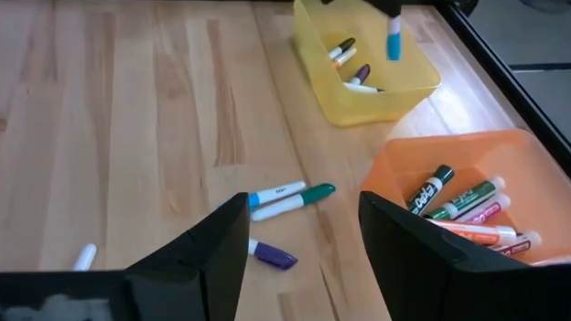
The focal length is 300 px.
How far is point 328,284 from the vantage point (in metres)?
0.26

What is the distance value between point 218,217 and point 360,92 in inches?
10.01

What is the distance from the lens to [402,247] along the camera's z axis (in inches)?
3.10

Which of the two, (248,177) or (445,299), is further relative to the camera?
(248,177)

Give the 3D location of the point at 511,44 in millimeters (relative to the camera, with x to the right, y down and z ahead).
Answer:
(1727, -886, 2259)

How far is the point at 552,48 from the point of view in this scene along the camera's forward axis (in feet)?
7.62

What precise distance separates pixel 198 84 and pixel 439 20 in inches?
17.58

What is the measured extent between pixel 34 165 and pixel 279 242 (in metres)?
0.23

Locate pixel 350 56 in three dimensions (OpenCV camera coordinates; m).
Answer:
(0.092, -0.147, 0.419)

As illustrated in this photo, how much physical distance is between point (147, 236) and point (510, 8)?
337.9 centimetres

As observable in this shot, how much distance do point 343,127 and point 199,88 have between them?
0.18m

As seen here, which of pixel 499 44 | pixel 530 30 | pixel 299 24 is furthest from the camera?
pixel 530 30

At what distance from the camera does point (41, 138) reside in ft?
0.91

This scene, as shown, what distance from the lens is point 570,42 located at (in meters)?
2.42

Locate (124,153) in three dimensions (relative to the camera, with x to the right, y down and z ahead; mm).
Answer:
(-157, -7, 287)

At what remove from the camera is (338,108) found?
330 millimetres

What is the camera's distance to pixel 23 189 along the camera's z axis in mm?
251

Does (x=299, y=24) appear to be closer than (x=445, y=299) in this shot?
No

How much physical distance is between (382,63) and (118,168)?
14.12 inches

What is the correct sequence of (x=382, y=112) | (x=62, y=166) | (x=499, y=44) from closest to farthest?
(x=62, y=166), (x=382, y=112), (x=499, y=44)

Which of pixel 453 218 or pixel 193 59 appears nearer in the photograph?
pixel 453 218

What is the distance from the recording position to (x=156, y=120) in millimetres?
312

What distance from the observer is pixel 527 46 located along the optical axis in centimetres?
228.4
